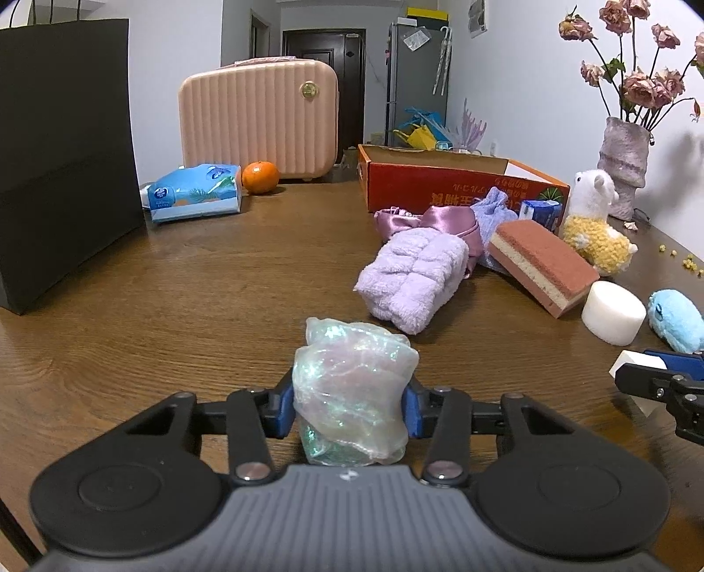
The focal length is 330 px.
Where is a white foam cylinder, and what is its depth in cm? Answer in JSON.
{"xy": [612, 314], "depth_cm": 20.2}
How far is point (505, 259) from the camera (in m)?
0.28
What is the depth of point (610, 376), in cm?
18.0
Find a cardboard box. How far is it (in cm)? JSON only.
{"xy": [412, 179], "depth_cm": 41.2}
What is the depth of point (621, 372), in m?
0.14
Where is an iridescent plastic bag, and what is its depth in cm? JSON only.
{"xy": [353, 372], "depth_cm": 11.3}
